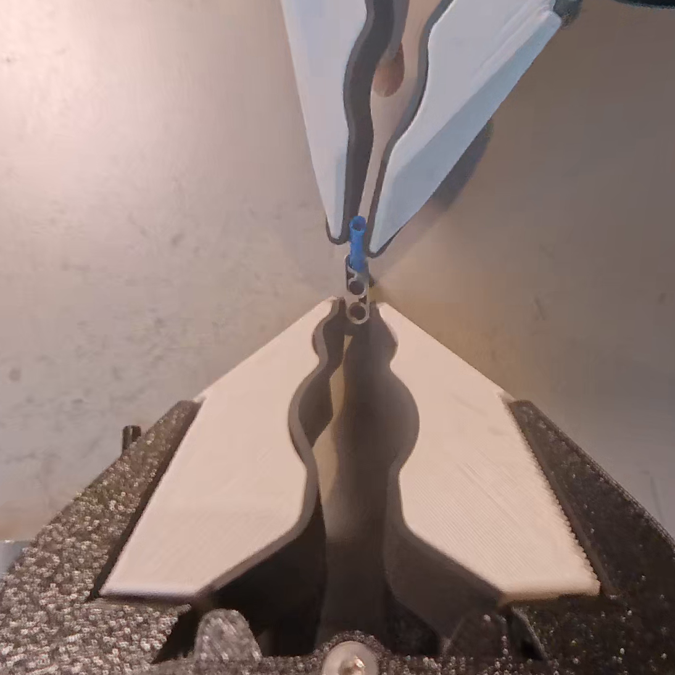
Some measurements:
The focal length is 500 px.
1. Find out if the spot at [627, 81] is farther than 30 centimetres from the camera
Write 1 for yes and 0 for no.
0
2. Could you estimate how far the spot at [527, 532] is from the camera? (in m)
roughly 0.069 metres
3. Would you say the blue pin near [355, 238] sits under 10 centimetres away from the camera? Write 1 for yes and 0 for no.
0
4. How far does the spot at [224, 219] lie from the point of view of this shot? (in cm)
roughly 16.3 centimetres
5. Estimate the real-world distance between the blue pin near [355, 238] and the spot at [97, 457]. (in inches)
roughly 3.7 inches
